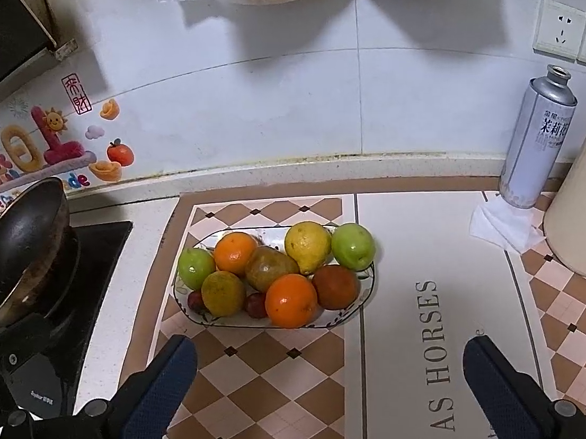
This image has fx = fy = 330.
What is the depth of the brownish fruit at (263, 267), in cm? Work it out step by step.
Real span ≈ 5.8 cm
Endpoints: (246, 279), (286, 254)
Span in pixels = sqrt((286 - 246)^2 + (279 - 254)^2) = 47 px
Depth = focal length * real span / span in pixels = 330 * 5.8 / 47 = 40.7 cm
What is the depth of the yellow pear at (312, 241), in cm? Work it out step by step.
Real span ≈ 5.7 cm
Endpoints: (291, 258), (327, 231)
Span in pixels = sqrt((327 - 291)^2 + (258 - 231)^2) = 45 px
Depth = focal length * real span / span in pixels = 330 * 5.7 / 45 = 41.8 cm
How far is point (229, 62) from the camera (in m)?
0.397
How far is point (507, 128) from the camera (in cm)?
47.4
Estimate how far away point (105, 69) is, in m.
0.370
